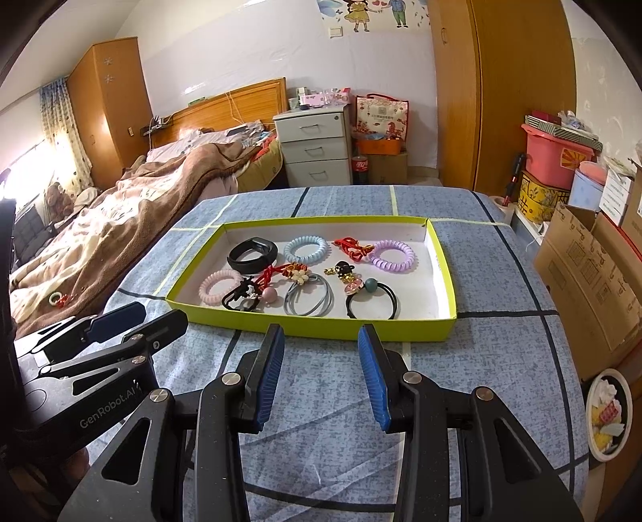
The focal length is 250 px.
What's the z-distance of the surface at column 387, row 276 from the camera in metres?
Around 0.253m.
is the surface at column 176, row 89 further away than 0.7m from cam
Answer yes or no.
Yes.
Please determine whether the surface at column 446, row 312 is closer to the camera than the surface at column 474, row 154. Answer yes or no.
Yes.
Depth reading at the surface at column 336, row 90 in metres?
Around 1.306m.
